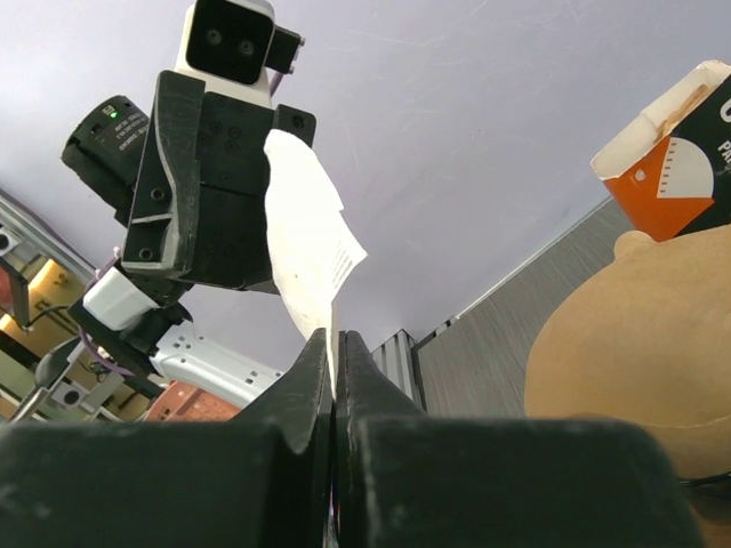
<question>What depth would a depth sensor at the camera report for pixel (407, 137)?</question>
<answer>28.7 inches.</answer>
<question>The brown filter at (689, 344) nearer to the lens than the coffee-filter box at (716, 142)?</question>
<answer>Yes.</answer>
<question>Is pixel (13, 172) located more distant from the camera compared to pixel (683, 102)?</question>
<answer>Yes.</answer>
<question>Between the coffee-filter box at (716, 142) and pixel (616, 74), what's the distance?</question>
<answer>12.2 inches.</answer>
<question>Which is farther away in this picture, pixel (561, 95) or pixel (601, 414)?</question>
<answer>Pixel (561, 95).</answer>
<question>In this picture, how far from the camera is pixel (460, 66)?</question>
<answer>27.2 inches.</answer>
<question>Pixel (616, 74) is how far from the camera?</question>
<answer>27.4 inches.</answer>
